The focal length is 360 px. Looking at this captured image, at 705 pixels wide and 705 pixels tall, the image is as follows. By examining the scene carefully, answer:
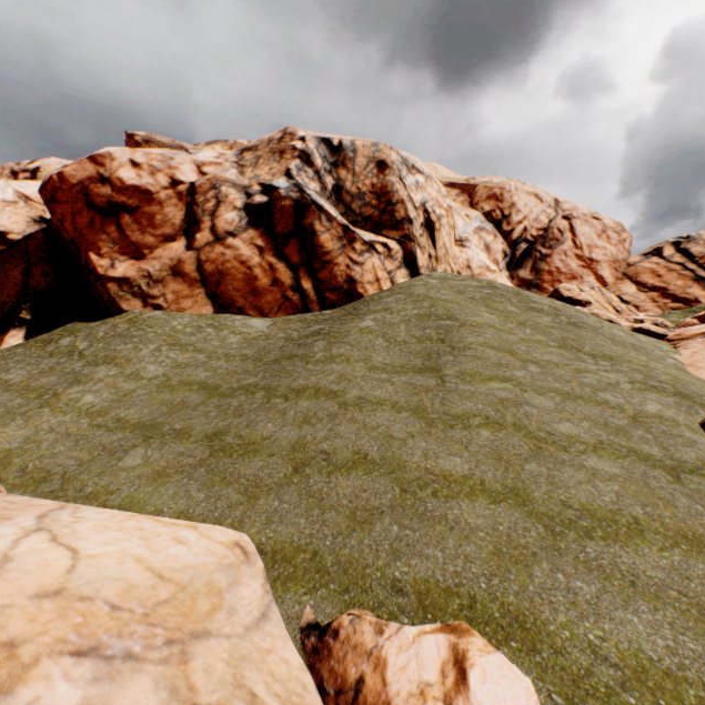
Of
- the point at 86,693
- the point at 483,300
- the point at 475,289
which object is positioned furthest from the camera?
the point at 475,289

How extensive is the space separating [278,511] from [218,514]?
1.47 m

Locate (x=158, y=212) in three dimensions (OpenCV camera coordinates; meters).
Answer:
(-13.12, -9.44, 24.00)

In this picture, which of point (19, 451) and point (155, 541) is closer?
point (155, 541)

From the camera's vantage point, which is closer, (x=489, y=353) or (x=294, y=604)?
(x=294, y=604)

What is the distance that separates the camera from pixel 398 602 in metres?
6.07

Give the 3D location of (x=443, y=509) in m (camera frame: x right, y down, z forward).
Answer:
(1.99, 3.43, 7.78)

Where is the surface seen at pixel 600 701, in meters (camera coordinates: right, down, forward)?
(3.19, 4.49, 4.57)

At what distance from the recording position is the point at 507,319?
69.6 ft

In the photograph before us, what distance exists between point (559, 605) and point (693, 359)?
2271 centimetres

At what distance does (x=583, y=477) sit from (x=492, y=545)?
3479 mm

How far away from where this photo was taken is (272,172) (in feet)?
83.9

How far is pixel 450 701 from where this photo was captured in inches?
173

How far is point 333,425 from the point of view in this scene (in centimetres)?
1129

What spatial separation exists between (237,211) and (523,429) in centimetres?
2183

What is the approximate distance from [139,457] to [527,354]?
15863 mm

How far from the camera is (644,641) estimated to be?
17.4ft

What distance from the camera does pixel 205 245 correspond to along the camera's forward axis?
2344 centimetres

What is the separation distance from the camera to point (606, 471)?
8.90 m

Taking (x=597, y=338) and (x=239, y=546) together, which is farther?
(x=597, y=338)

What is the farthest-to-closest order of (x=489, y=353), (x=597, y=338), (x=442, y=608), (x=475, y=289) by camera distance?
(x=475, y=289), (x=597, y=338), (x=489, y=353), (x=442, y=608)

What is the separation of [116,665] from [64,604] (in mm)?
1114

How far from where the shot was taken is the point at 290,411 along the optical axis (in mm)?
12468
